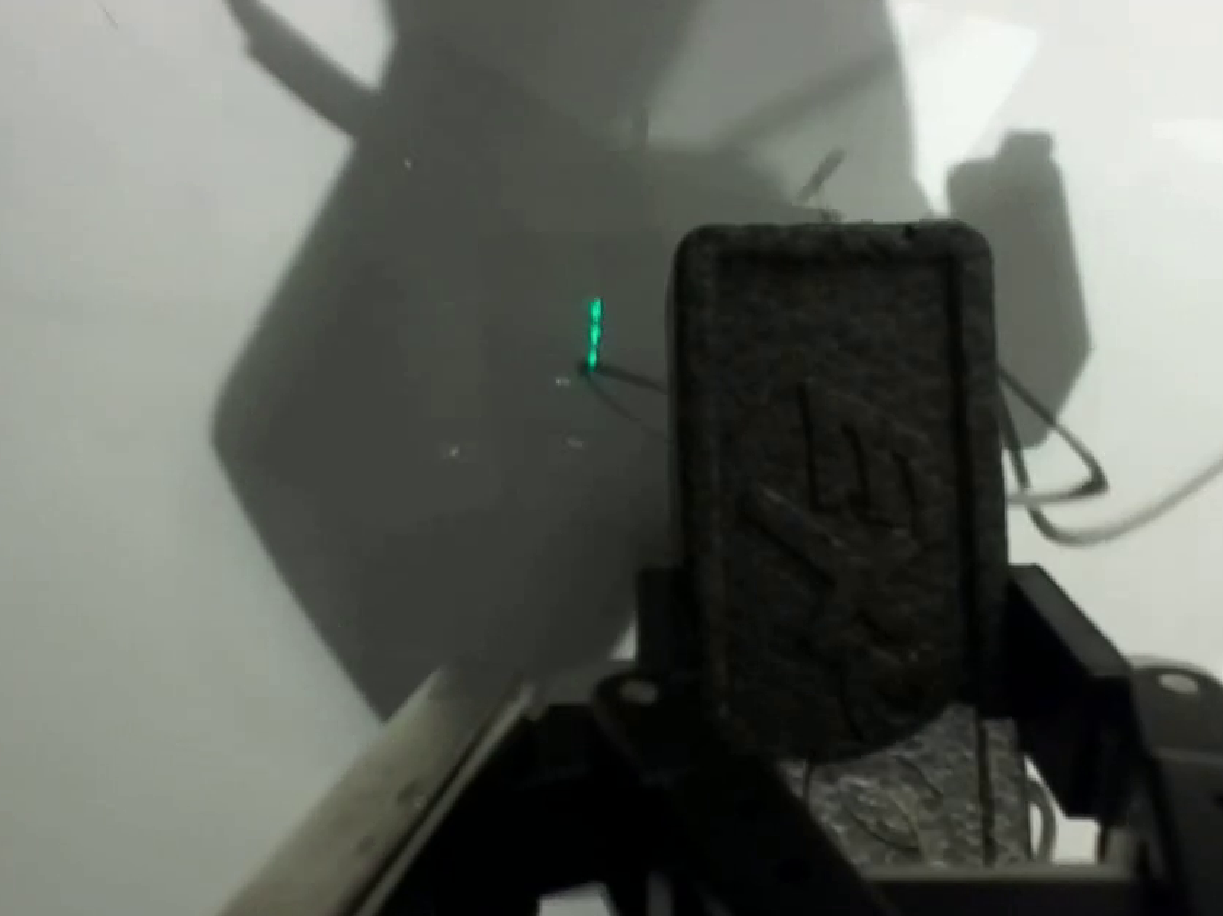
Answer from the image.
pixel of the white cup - white cup not found
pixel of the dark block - (840, 436)
